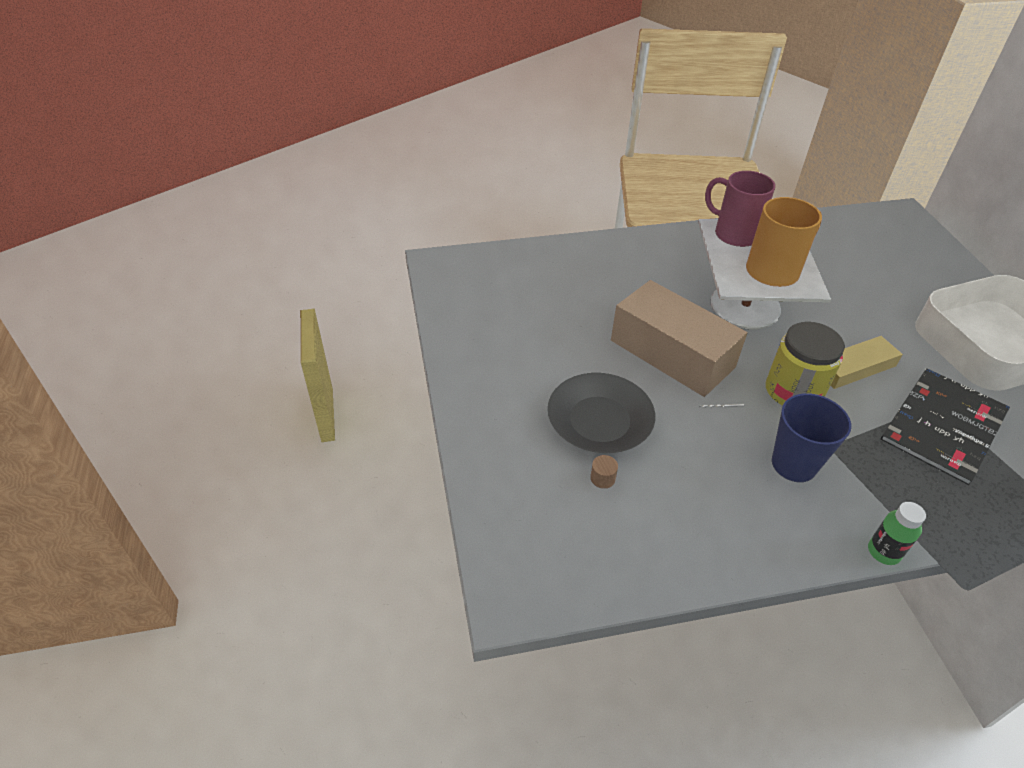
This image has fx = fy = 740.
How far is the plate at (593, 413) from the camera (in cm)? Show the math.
True size ≈ 15.7 cm
Opposite edges: (548, 413), (654, 413)
Size in pixels = 654 - 548 = 106 px
Depth = focal length · true size / size in pixels = 740 · 15.7 / 106 = 109.6 cm
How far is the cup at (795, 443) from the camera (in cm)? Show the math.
True size ≈ 11.9 cm
Opposite edges: (775, 468), (831, 400)
Size in pixels = √((831 - 775)² + (468 - 400)²) = 88 px
Depth = focal length · true size / size in pixels = 740 · 11.9 / 88 = 100.1 cm
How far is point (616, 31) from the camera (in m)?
4.299
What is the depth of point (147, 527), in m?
1.940
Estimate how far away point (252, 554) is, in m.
1.891
